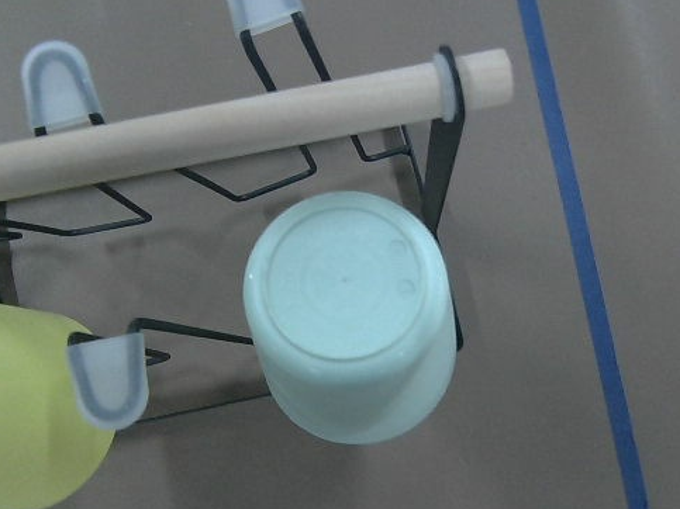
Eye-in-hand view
| the spot at pixel (111, 163) depth value | 171 mm |
| deeper object, the spot at pixel (259, 141) vs the spot at pixel (594, 421) | the spot at pixel (594, 421) |
| measured distance the spot at pixel (411, 252) to the spot at pixel (111, 163) | 82 mm |
| the spot at pixel (393, 263)/the spot at pixel (669, 430) farther from lens | the spot at pixel (669, 430) |
| est. distance the spot at pixel (669, 430) to the spot at pixel (594, 421) | 37 mm |
| closer one (the spot at pixel (411, 252), the spot at pixel (237, 378)) | the spot at pixel (411, 252) |
| range the spot at pixel (259, 141) to the spot at pixel (393, 263) | 49 mm |
